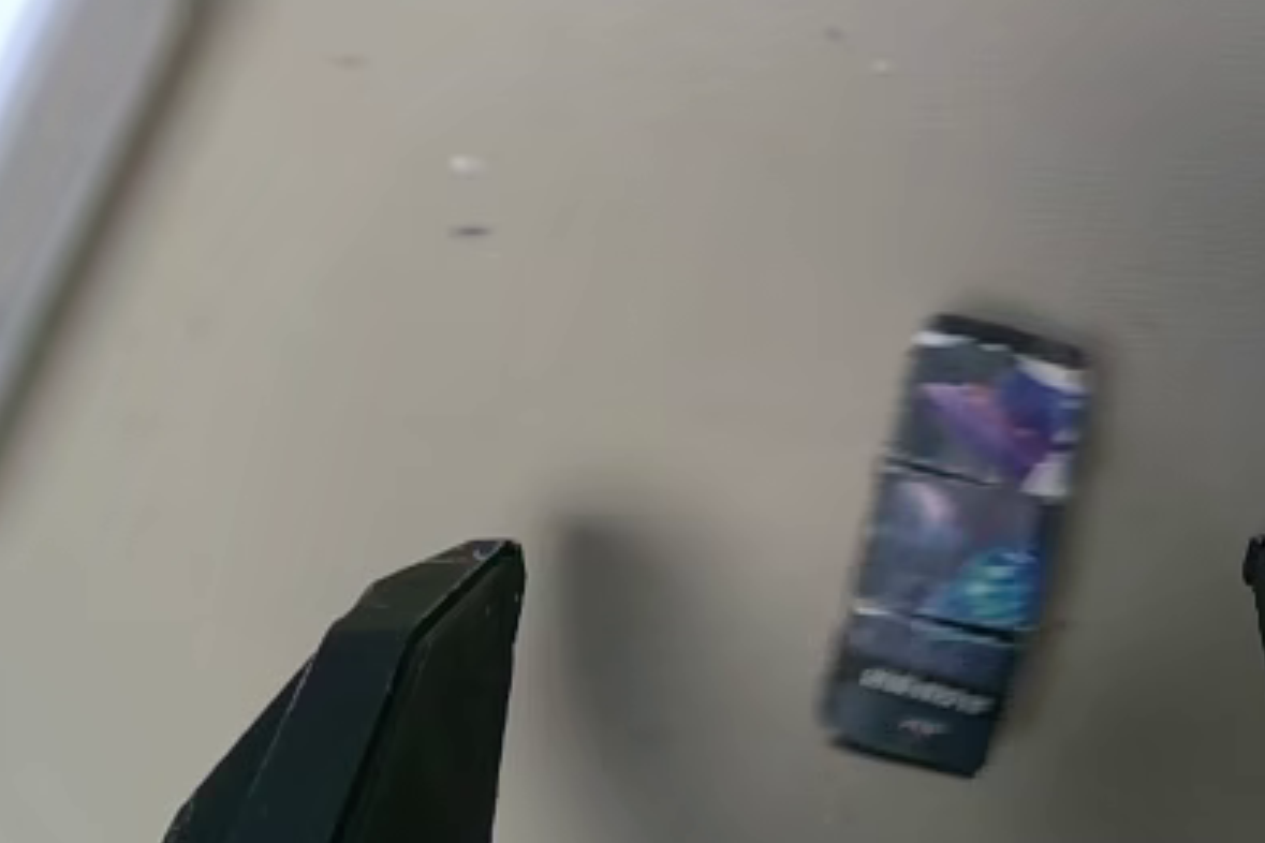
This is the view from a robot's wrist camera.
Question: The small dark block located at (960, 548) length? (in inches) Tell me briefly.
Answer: Around 1.7 in long.

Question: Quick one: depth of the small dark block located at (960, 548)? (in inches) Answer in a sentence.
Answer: It's 4.6 in away.

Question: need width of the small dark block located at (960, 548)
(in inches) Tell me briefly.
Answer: Around 0.7 in across.

